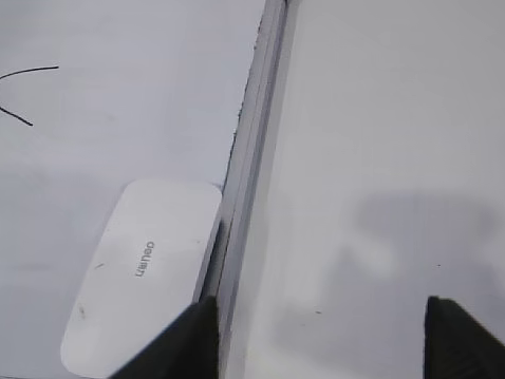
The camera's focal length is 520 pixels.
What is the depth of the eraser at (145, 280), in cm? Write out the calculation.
Real span ≈ 6.2 cm
Opposite edges: (91, 260), (191, 297)
Apparent span = √((191 − 91)² + (297 − 260)²) = 107 px
Depth = focal length × real span / apparent span = 520 × 6.2 / 107 = 30.1 cm
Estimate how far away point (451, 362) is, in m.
0.099
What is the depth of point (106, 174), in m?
0.373
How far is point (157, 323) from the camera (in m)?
0.278
